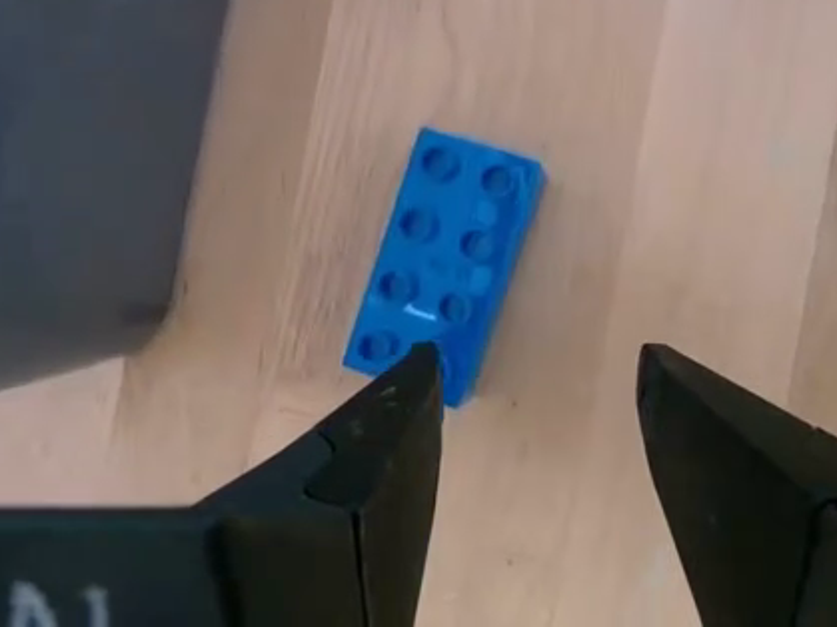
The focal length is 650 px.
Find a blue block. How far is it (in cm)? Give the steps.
Pixel: (464, 208)
Opposite edges: (380, 244), (506, 287)
Apparent size = sqrt((506 - 380)^2 + (287 - 244)^2) = 133 px
Physical size: about 3.3 cm
Depth = focal length * physical size / apparent size = 650 * 3.3 / 133 = 16.1 cm
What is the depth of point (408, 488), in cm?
7.7
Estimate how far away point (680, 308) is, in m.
0.164
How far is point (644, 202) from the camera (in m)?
0.167
